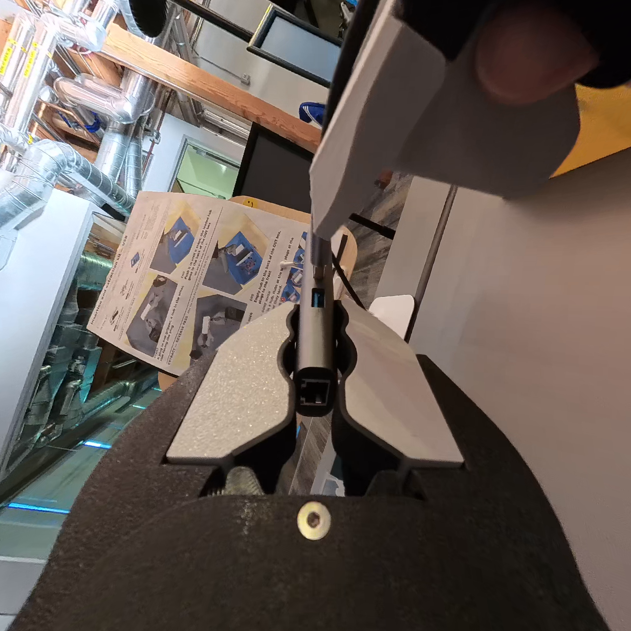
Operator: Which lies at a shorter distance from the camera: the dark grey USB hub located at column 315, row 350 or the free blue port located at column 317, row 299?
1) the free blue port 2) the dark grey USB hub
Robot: 2
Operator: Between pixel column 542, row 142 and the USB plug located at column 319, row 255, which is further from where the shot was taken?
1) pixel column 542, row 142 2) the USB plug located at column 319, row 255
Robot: 2
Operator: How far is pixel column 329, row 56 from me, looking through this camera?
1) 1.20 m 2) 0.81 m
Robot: 2
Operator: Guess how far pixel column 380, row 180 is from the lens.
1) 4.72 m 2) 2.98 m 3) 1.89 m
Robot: 2
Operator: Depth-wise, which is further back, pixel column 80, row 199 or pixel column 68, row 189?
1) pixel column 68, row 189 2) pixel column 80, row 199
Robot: 1
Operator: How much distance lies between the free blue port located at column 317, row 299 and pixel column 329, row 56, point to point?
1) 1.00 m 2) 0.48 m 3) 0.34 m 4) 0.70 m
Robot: 1
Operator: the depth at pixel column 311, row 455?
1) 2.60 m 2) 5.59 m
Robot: 1
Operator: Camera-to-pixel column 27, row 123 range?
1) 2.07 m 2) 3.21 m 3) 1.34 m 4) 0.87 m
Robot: 1
